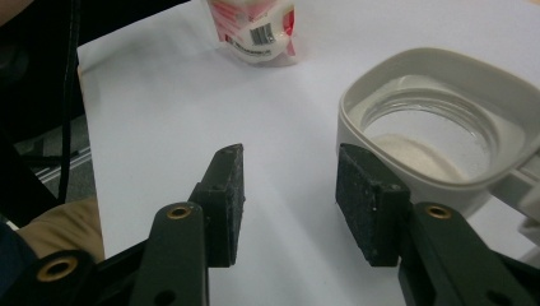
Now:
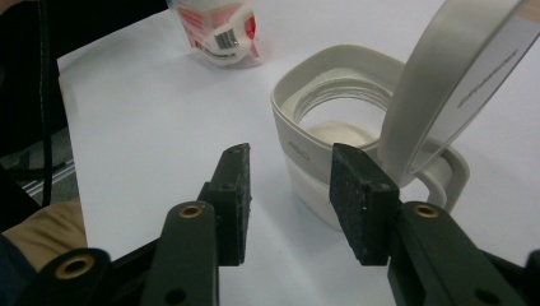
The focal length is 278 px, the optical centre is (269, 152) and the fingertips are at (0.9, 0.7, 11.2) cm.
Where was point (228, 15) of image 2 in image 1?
[267, 8]
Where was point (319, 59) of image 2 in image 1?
[393, 63]
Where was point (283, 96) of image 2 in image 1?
[352, 102]
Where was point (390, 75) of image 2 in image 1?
[485, 88]
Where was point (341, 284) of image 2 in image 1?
out of view
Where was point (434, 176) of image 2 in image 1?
out of view
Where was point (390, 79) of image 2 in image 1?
[483, 93]
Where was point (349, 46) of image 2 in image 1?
[435, 50]
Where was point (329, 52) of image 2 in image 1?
[406, 56]
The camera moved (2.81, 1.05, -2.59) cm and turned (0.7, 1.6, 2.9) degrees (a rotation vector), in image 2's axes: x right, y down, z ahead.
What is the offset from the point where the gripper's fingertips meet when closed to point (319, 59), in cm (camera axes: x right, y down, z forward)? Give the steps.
Same point in image 1: (393, 63)
Lens distortion: small
Without the rotation = (393, 63) rotated by (-0.7, -1.6, -2.9) degrees = (379, 62)
Parallax in x = 379 - 319 = 60 px
Pixels from centre = 379 - 269 = 110 px
Depth = (focal length * move right - pixels from centre * move ahead) / parallax = (278 * 2.81 - 110 * (-2.59)) / 60 = (781.18 - (-284.9)) / 60 = 1066.08 / 60 = 17.8 cm
Right of the camera = (x - centre x) * depth / focal length = (319 - 269) * 17.8 / 278 = 3.2 cm
Down from the camera = (y - centre y) * depth / focal length = (59 - 152) * 17.8 / 278 = -6.0 cm
Offset = (right, down, depth) - fingertips = (3.2, -6.0, 17.8) - (0.9, 0.7, 11.2) = (2.3, -6.7, 6.6) cm
Between the fingers? no
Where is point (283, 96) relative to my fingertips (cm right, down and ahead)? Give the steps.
Same point in image 1: (352, 102)
Lens distortion: small
Without the rotation = (352, 102) rotated by (-0.7, -1.6, -2.9) degrees = (341, 102)
Parallax in x = 341 - 283 = 58 px
Pixels from centre = 341 - 269 = 72 px
Depth = (focal length * move right - pixels from centre * move ahead) / parallax = (278 * 2.81 - 72 * (-2.59)) / 58 = (781.18 - (-186.48)) / 58 = 967.66 / 58 = 16.7 cm
Right of the camera = (x - centre x) * depth / focal length = (283 - 269) * 16.7 / 278 = 0.8 cm
Down from the camera = (y - centre y) * depth / focal length = (96 - 152) * 16.7 / 278 = -3.4 cm
Offset = (right, down, depth) - fingertips = (0.8, -3.4, 16.7) - (0.9, 0.7, 11.2) = (-0.1, -4.1, 5.5) cm
Between the fingers? no
